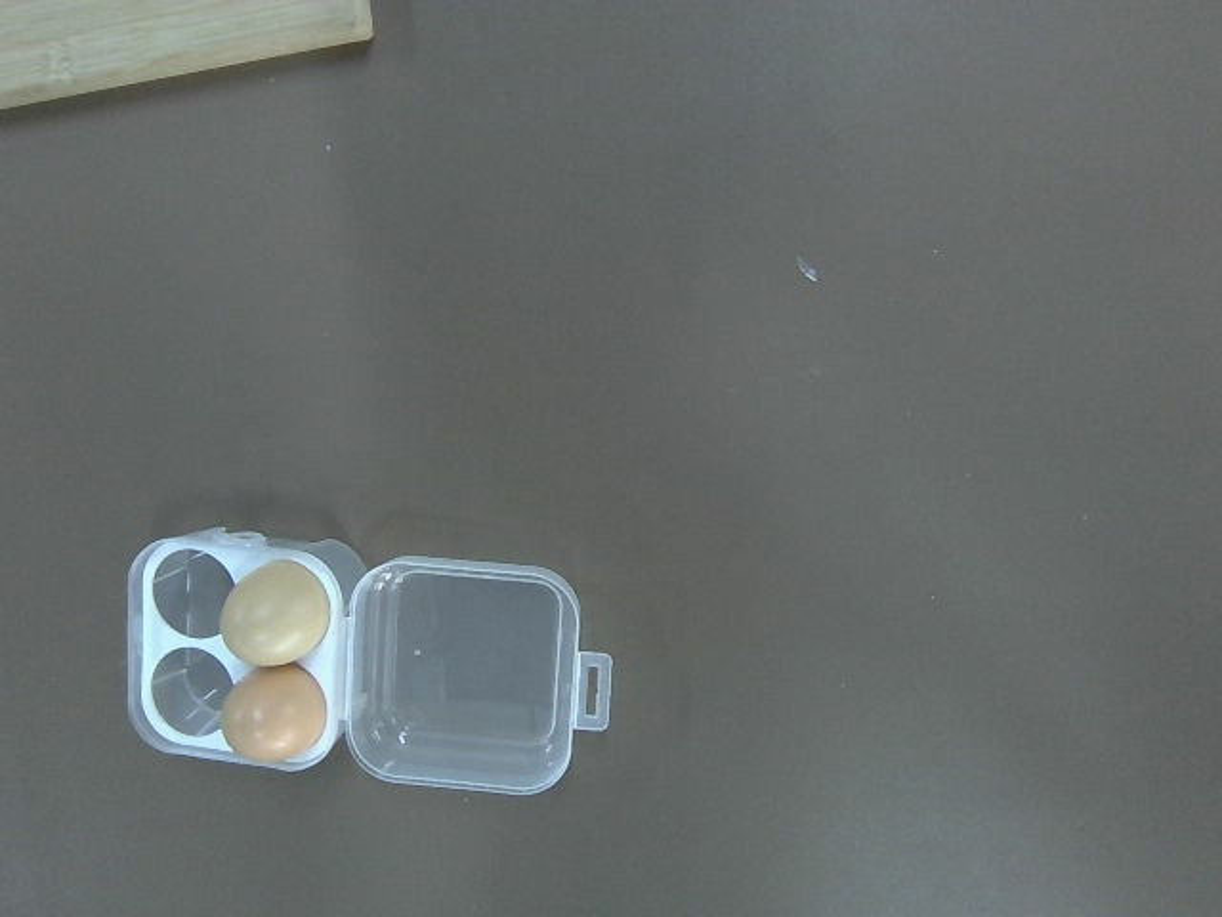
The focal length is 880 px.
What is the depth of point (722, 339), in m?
0.383
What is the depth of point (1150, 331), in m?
0.358
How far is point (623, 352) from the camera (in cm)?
39.0
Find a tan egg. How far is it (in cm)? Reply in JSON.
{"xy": [277, 612], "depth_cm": 37.4}
